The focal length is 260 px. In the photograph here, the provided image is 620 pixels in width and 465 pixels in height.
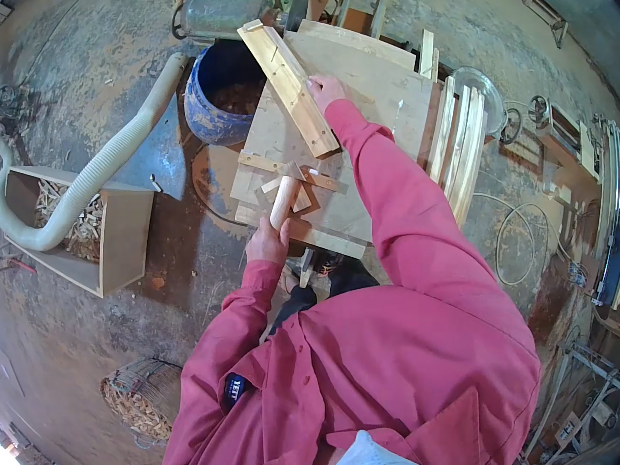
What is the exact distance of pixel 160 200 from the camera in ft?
4.69

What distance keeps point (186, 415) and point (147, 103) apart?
56.09 inches

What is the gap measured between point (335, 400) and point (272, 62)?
0.69 metres

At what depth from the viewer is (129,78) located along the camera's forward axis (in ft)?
4.28

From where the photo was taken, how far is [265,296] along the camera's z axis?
1.704 feet

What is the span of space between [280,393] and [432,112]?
0.71m

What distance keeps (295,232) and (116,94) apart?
181.4 centimetres

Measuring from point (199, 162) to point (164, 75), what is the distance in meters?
0.60

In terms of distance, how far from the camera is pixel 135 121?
1.02m

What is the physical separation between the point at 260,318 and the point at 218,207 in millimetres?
1111

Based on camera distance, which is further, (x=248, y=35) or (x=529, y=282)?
(x=529, y=282)

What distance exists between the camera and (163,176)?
1.42m

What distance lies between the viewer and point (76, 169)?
1.35m

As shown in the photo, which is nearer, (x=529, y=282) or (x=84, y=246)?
(x=84, y=246)

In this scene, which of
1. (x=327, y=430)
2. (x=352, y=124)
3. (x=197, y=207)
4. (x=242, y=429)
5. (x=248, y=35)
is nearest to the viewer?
(x=327, y=430)

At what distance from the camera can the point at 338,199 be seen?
627 mm

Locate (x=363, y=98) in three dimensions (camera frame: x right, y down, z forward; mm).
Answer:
(141, -332, 589)

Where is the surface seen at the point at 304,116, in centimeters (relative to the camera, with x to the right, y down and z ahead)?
(-0.8, -27.3, 57.9)

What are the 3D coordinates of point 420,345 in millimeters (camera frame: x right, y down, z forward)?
(109, 108, 222)

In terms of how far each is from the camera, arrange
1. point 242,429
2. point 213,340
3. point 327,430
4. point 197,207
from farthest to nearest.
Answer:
1. point 197,207
2. point 213,340
3. point 242,429
4. point 327,430

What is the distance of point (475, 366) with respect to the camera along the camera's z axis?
0.17 m

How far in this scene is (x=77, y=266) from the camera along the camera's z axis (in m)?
1.14

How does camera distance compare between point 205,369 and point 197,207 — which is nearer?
point 205,369
